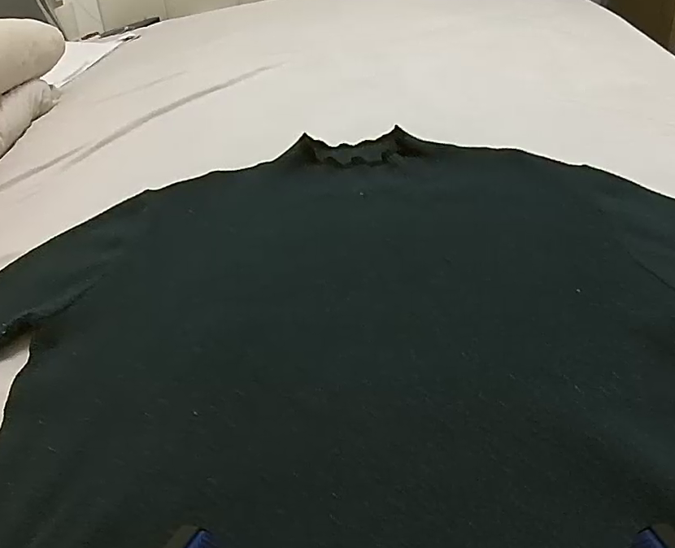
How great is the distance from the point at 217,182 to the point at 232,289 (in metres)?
0.165

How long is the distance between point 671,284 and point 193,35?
4.062ft

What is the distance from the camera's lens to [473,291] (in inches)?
11.60

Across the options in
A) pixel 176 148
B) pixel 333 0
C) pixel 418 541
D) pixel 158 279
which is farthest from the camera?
pixel 333 0

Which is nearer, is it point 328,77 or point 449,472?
point 449,472

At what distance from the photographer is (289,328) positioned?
29.3cm

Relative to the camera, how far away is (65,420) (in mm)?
272

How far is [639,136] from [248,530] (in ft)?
1.723

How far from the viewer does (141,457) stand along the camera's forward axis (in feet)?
0.788

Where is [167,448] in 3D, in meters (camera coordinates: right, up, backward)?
(-0.092, -0.087, -0.242)

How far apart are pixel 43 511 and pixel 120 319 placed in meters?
0.145

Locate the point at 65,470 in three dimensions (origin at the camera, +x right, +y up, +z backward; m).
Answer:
(-0.163, -0.101, -0.242)

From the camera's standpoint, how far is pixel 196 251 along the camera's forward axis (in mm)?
370

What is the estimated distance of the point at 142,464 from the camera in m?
0.236

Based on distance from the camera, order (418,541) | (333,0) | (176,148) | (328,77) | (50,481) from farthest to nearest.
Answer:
1. (333,0)
2. (328,77)
3. (176,148)
4. (50,481)
5. (418,541)

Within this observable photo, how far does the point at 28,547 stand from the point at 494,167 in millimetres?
434

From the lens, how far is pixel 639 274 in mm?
284

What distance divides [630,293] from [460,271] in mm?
110

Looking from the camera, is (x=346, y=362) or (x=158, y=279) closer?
(x=346, y=362)

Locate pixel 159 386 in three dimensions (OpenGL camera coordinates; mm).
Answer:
(-106, -61, -274)

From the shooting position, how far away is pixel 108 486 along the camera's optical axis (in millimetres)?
230

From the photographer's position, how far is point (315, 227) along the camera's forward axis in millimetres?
369

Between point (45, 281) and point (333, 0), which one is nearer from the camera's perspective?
point (45, 281)
